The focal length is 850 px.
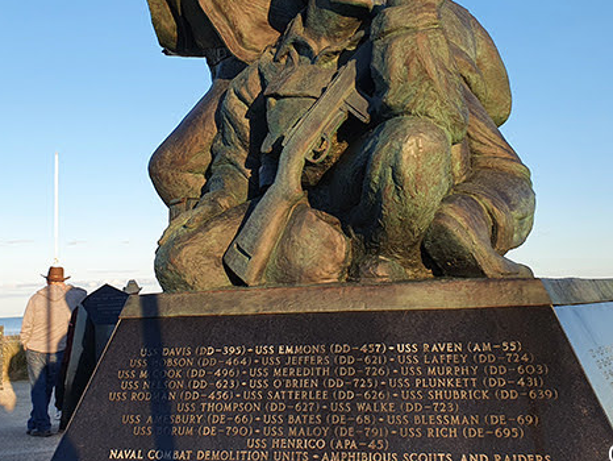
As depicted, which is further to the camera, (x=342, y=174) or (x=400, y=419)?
(x=342, y=174)

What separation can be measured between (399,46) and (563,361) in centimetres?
132

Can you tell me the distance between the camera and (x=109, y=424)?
9.78ft

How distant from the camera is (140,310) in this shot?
332 centimetres

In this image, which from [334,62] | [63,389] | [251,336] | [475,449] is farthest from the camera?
[63,389]

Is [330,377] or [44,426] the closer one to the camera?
[330,377]

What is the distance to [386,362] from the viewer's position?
286cm

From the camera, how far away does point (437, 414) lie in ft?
8.85

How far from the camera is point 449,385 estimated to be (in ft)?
9.07

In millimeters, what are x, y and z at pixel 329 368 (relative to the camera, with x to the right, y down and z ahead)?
(75, 459, 2895)

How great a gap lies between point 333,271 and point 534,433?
1056mm

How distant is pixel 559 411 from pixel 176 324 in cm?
139

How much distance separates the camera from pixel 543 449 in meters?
2.58

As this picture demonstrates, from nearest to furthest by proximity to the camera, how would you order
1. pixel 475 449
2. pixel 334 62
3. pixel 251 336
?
pixel 475 449
pixel 251 336
pixel 334 62

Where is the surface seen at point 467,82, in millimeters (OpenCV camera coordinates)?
(784, -723, 4138)

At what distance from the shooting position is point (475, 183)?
3684mm

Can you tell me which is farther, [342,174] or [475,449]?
[342,174]

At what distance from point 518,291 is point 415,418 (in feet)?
1.81

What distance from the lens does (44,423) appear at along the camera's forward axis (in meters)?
8.35

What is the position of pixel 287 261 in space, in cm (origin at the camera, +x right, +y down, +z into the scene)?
(-8, 12, 339)

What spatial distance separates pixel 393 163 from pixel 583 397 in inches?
40.9

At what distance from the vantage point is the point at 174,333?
319cm

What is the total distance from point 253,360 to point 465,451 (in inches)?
31.3
